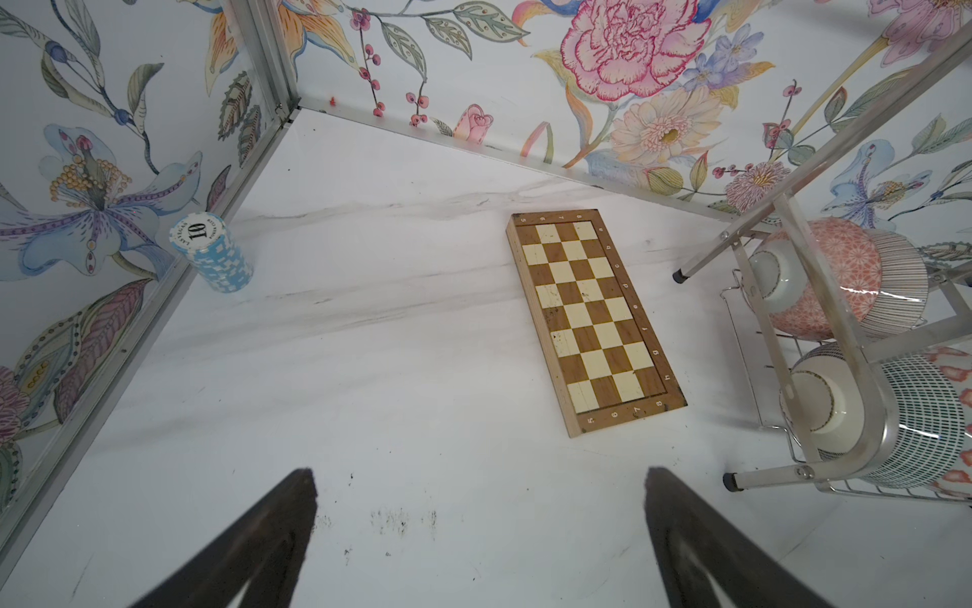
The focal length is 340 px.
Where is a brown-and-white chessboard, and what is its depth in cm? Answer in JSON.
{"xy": [615, 385], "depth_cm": 33.4}
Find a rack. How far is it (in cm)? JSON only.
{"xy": [865, 351], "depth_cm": 24.4}
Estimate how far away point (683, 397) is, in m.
0.34
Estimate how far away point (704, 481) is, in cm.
33.9
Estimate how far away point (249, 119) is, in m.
0.47
